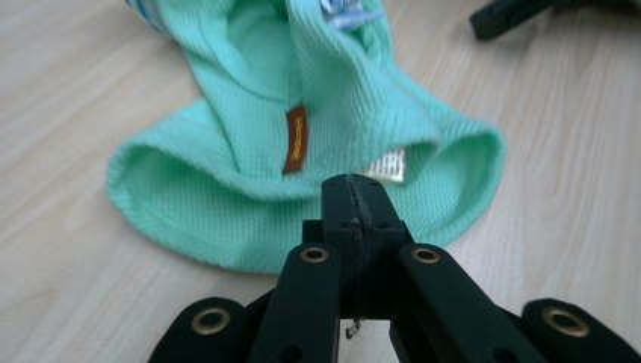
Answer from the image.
Give me the range from the camera to the surface at (590,123). Measure in metres. Round it.
0.19
Quick check: how far is the surface at (5,105) from the surface at (469,56) (metres)? Round it.
0.25
Find how much deeper the surface at (469,56) is than the surface at (154,277) in this image. Measure in metres. Round it.
0.08
For this image, determine the depth of the surface at (306,266). Measure in metres. Round it.
0.07
